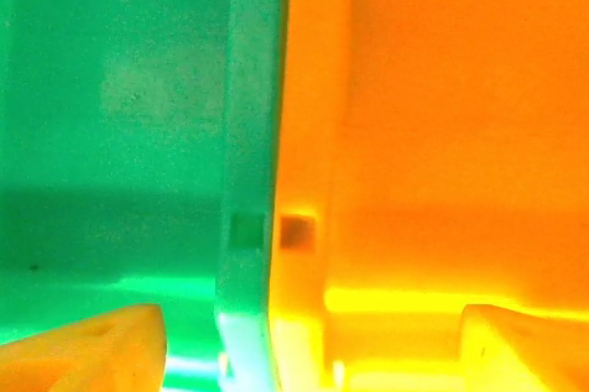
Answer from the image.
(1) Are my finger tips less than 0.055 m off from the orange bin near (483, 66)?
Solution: No
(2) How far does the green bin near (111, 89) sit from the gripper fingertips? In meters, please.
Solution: I estimate 0.119 m.
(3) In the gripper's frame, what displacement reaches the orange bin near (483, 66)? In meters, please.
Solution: Move 0.058 m to the right, 0.025 m up and 0.090 m forward.
